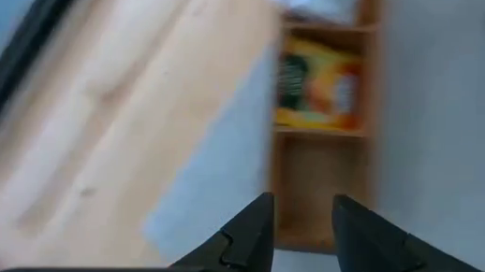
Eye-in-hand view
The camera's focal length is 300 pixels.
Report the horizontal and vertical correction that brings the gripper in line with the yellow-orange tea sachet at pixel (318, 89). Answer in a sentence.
The in-plane displacement between the gripper axis and the yellow-orange tea sachet at pixel (318, 89) amounts to 0.7 inches right and 1.0 inches up.
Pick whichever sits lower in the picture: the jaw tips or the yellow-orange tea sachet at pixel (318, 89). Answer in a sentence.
In the picture, the jaw tips appear lower than the yellow-orange tea sachet at pixel (318, 89).
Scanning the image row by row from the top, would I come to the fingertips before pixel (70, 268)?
Yes.
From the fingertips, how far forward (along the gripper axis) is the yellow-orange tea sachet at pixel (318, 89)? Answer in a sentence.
Only counting the approach direction, the yellow-orange tea sachet at pixel (318, 89) is forward of the fingertip plane by 5.3 inches.
